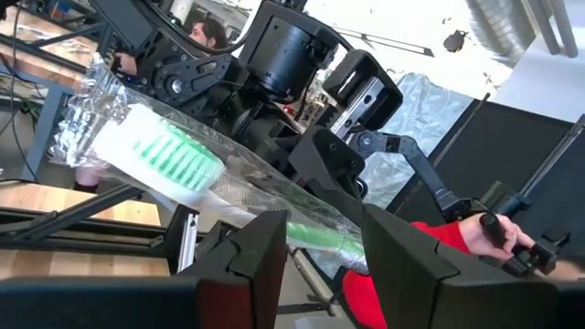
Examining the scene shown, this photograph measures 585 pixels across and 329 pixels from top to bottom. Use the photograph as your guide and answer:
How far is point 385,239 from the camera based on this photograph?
0.081m

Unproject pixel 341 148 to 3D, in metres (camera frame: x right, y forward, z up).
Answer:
(0.032, 0.201, 0.012)

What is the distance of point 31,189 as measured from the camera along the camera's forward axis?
1.774 ft

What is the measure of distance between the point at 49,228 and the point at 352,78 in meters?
0.511

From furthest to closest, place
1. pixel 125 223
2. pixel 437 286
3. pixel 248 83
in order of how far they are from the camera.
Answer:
pixel 125 223, pixel 248 83, pixel 437 286

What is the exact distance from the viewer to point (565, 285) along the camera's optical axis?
35 mm

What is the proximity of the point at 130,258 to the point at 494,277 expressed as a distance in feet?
1.985

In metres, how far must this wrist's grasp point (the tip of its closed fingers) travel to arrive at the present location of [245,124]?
0.144

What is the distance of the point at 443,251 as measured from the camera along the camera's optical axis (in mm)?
67

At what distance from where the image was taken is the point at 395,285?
7.6cm

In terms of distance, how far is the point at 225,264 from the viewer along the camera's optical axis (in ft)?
0.203

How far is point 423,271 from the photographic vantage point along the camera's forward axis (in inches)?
2.43

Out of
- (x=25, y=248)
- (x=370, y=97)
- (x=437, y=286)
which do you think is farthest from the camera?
(x=25, y=248)

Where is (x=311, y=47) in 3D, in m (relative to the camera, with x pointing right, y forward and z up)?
(0.012, 0.220, 0.089)

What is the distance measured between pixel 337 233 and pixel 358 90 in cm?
10.7

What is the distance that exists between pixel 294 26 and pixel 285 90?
0.047 metres

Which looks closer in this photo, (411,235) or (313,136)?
(411,235)

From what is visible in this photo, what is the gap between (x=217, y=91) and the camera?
0.250 m

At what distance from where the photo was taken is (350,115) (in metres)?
0.213

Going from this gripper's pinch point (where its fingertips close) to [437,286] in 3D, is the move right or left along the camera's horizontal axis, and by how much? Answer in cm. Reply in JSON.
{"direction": "right", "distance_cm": 1.8}

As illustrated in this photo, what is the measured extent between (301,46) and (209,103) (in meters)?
0.091

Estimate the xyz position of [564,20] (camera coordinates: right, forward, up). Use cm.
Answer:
(207.8, 226.1, 112.6)

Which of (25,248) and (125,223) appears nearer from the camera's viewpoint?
(25,248)

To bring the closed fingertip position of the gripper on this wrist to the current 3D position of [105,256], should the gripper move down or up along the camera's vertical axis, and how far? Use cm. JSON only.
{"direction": "down", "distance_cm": 13.7}

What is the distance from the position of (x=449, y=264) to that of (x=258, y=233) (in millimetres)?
45

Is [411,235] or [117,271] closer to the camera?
[411,235]

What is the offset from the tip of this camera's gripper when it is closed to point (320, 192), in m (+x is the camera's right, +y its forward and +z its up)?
(0.006, 0.074, 0.003)
